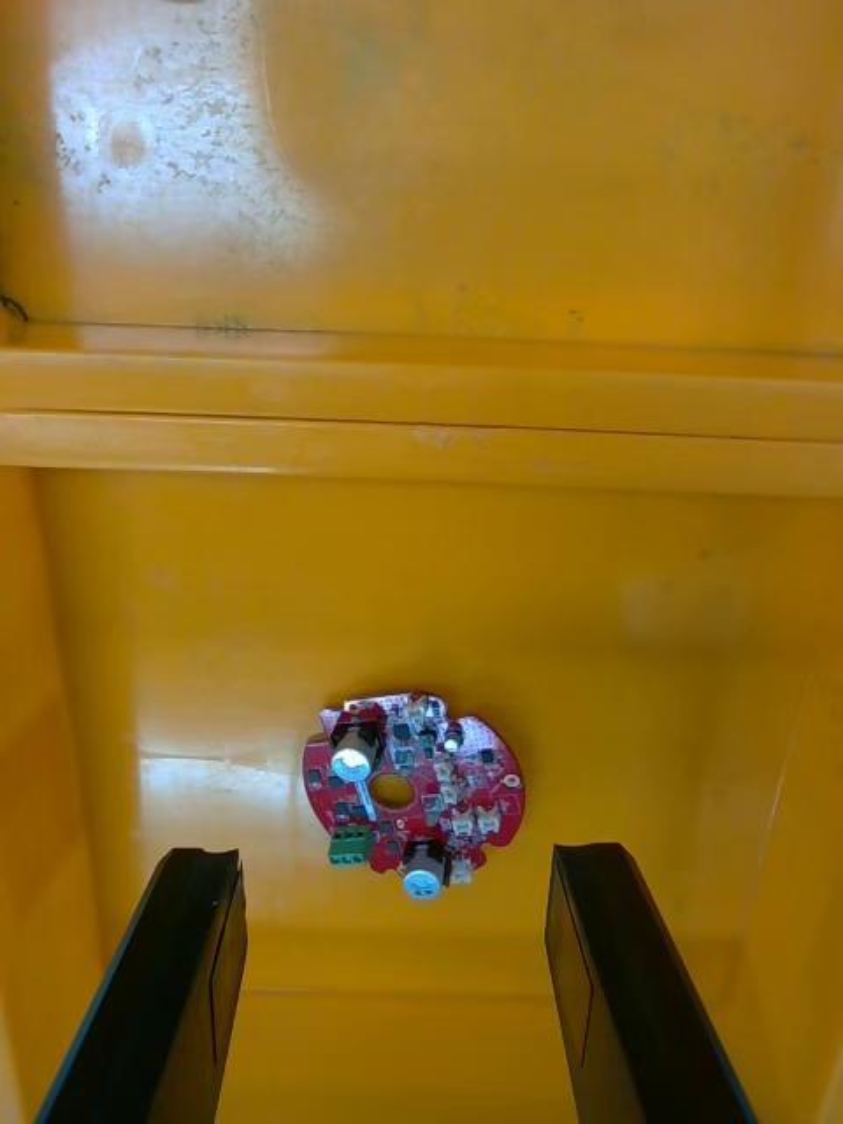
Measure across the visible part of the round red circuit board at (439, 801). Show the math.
Physical size ~ 8.9 cm
Endpoints: (322, 738), (512, 840)
Apparent size = sqrt((512 - 322)**2 + (840 - 738)**2) = 216 px
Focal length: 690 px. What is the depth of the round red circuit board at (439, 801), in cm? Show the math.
Distance from the camera = focal length * physical size / apparent size = 690 * 8.9 / 216 = 28.4 cm
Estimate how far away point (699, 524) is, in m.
0.255
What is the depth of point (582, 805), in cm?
29.6
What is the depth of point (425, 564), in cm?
26.1
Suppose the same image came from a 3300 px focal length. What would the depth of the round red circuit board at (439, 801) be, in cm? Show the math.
Distance from the camera = focal length * physical size / apparent size = 3300 * 8.9 / 216 = 136.0 cm
